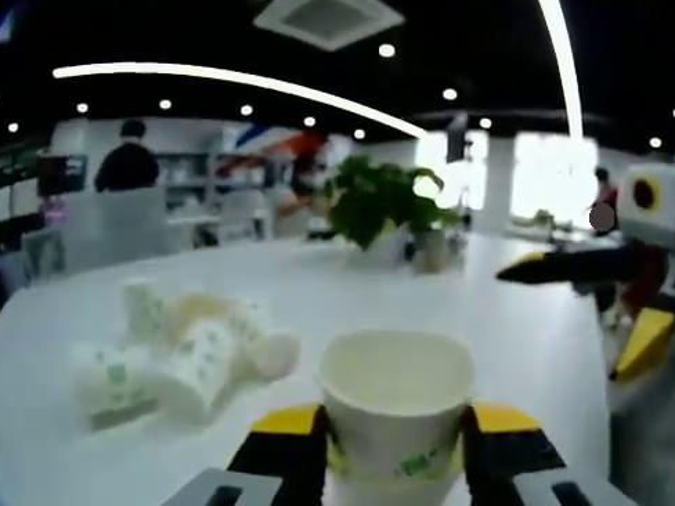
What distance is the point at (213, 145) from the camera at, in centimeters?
481.4 cm
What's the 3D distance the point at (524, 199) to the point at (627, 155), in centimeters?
232.3 cm
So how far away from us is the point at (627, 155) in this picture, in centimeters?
306.0 cm
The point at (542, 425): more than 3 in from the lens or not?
yes
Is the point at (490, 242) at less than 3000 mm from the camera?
yes
